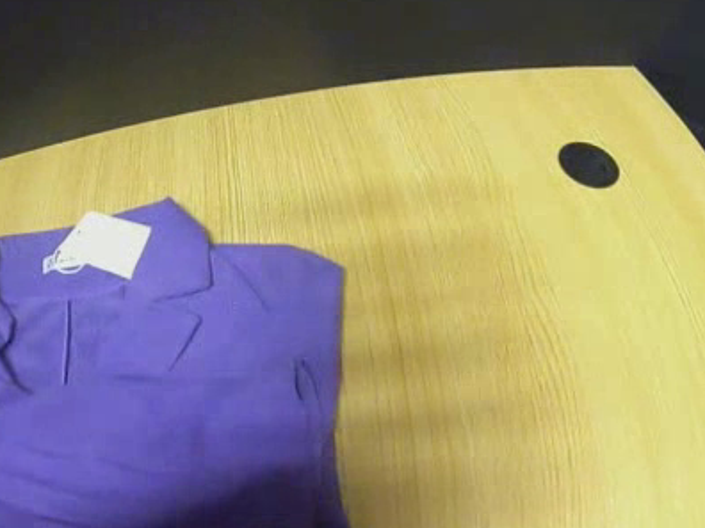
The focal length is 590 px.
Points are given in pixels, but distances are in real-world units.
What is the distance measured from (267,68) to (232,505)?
40.8cm

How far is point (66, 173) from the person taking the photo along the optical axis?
51.3 cm

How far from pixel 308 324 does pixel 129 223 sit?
0.598 ft

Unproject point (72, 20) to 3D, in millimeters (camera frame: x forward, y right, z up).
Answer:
(372, -197, 223)

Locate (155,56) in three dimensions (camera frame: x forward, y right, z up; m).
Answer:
(0.441, -0.152, 0.205)

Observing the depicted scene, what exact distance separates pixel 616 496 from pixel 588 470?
0.03 metres

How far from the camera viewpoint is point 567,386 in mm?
357

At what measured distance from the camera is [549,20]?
0.48 m

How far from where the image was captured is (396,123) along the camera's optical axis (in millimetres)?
520

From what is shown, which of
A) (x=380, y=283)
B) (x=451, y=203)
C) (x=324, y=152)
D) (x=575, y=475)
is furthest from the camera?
(x=324, y=152)

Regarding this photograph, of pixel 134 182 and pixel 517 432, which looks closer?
pixel 517 432

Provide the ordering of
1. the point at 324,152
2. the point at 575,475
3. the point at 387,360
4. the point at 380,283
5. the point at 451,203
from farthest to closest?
the point at 324,152, the point at 451,203, the point at 380,283, the point at 387,360, the point at 575,475

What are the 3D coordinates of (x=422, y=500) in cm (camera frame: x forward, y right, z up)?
(31.4, 5.0, -15.3)

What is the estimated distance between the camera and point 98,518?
280 mm

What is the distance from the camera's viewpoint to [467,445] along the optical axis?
1.100ft

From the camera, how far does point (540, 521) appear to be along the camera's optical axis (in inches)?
11.92

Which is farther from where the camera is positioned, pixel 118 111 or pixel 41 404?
pixel 118 111

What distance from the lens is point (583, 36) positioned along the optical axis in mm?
500

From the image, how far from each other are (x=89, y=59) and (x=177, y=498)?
0.40 meters

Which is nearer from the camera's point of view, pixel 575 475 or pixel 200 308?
pixel 575 475

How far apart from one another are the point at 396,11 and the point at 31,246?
389 millimetres

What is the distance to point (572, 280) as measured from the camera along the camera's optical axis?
408 millimetres

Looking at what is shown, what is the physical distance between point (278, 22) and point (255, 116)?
128 mm
